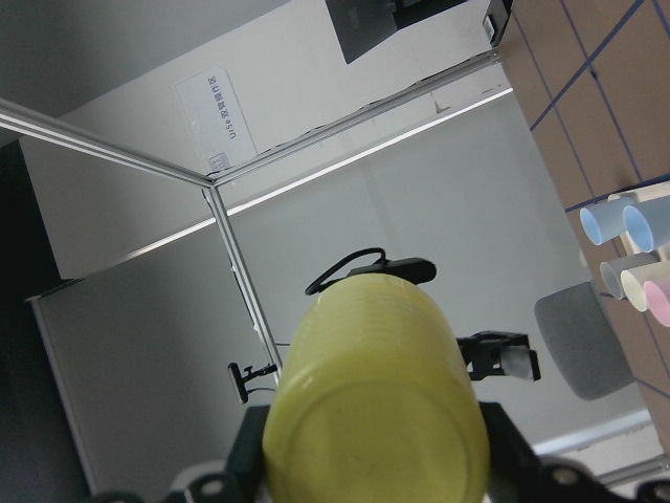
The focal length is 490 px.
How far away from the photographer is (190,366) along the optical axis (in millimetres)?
2810

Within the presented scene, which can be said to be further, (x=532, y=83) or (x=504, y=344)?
(x=532, y=83)

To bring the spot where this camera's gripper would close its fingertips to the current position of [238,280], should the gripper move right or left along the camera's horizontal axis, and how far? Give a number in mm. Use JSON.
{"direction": "left", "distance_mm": 307}

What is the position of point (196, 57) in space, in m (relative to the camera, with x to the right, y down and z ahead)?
(-0.824, -1.137, 2.845)

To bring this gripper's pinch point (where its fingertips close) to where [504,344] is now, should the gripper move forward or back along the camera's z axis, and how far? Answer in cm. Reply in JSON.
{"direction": "forward", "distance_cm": 21.1}

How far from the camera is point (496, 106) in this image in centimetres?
255.4

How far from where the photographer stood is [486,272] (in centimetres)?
255.6

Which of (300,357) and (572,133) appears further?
(572,133)

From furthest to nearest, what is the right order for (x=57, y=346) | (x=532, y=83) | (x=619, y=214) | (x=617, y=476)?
(x=57, y=346), (x=617, y=476), (x=532, y=83), (x=619, y=214)

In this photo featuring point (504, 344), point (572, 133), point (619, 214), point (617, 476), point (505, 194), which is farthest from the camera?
point (505, 194)

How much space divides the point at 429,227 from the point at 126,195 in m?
1.783

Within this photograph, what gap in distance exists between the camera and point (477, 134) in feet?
8.438

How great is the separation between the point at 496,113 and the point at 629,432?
171.7cm

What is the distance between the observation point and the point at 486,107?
256.3cm

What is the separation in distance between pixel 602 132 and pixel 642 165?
0.127 meters

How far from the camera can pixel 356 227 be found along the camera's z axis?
2.690 m

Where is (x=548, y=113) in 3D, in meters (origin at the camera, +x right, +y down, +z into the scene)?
(0.499, -0.326, 1.151)

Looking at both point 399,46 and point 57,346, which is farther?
point 57,346

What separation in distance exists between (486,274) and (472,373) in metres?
2.285

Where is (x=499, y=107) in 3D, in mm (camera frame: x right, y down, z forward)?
(852, -755, 2551)

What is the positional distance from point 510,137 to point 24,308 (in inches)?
116.76

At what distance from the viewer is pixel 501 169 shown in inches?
100.35

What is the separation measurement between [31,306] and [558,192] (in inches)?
118.01

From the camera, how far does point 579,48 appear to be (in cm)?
87.7

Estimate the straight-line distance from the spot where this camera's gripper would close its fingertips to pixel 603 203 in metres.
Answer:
0.905

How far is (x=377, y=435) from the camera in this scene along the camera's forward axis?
5.14 inches

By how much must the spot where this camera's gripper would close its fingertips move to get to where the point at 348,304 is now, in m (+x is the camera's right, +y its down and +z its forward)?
(-0.008, -0.040, 0.006)
